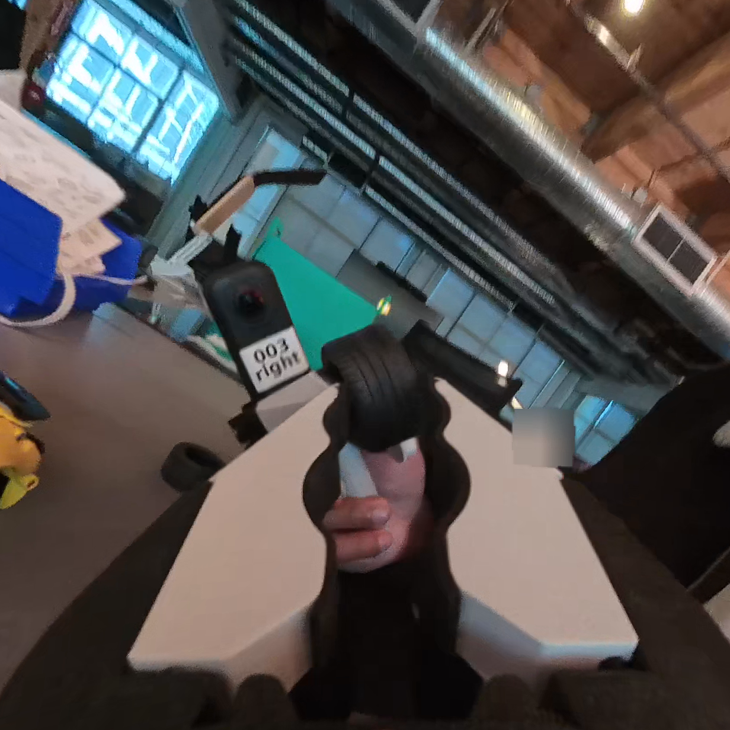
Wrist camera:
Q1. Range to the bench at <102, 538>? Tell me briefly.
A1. About 248 mm.

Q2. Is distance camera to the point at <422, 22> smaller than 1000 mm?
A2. no

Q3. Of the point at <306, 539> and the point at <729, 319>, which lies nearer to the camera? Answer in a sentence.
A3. That's the point at <306, 539>.

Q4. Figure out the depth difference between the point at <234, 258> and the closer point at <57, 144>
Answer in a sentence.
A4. I'd say 3829 mm.

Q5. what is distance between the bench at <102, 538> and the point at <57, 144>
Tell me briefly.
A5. Around 519 mm.

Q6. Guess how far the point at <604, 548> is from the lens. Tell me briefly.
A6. Approximately 73 mm.

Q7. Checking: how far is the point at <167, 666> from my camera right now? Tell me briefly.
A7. Close to 59 mm.

